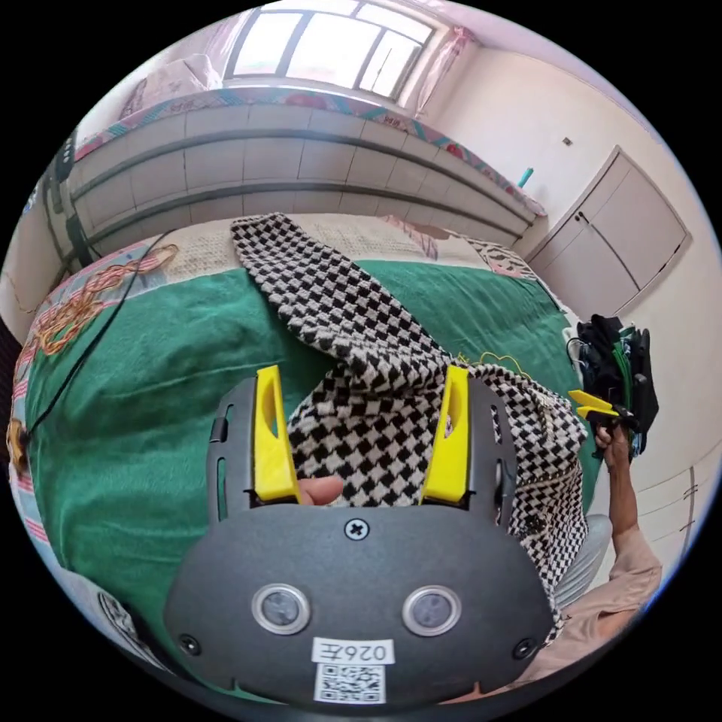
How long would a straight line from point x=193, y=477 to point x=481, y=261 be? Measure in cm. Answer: 84.2
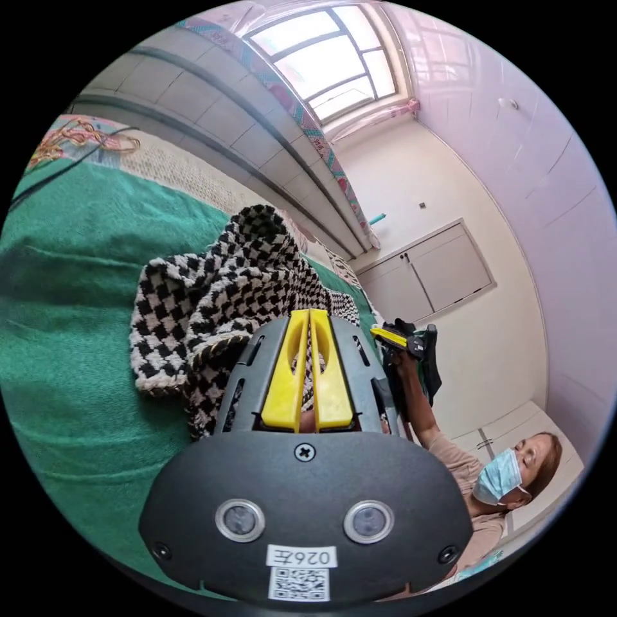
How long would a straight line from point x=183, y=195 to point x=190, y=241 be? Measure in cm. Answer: 11.0
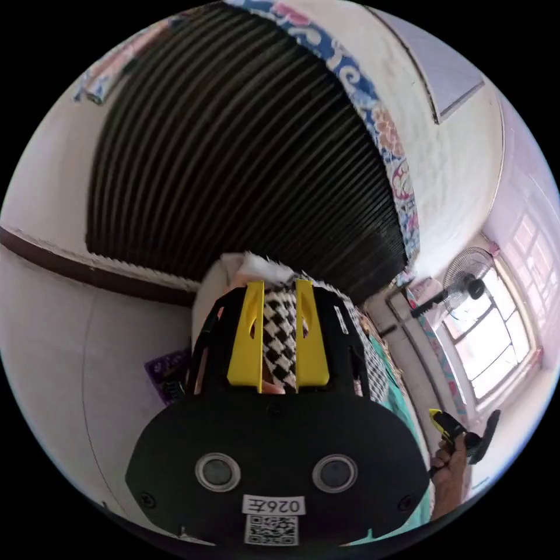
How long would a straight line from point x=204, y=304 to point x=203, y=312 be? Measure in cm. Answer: 2.6
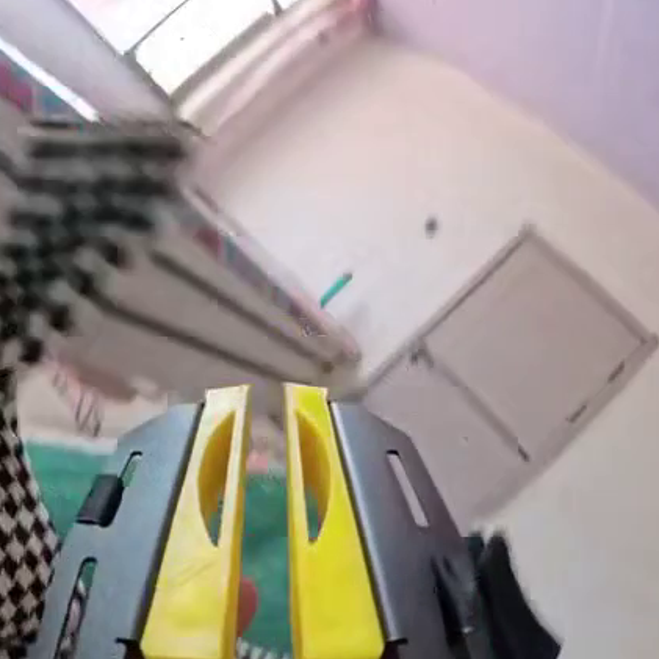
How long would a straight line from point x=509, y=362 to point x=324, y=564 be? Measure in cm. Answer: 254.8
